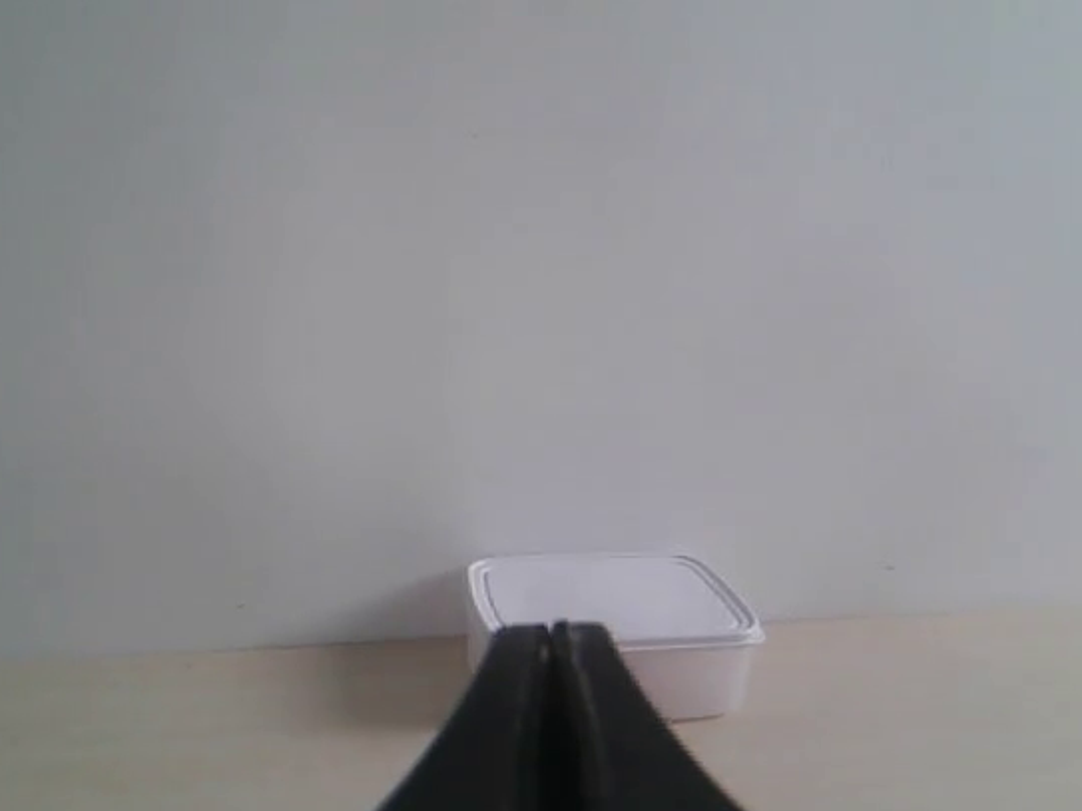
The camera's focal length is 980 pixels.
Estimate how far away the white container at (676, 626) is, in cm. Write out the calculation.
Actual size ≈ 19.6 cm
Edge pixels: (467, 573), (749, 658)
Size in the image = √((749 − 467)² + (658 − 573)²) = 295 px
Distance = focal length × actual size / size in the image = 980 × 19.6 / 295 = 65.1 cm
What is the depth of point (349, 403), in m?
0.642
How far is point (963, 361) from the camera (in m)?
0.736
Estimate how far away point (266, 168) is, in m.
0.578
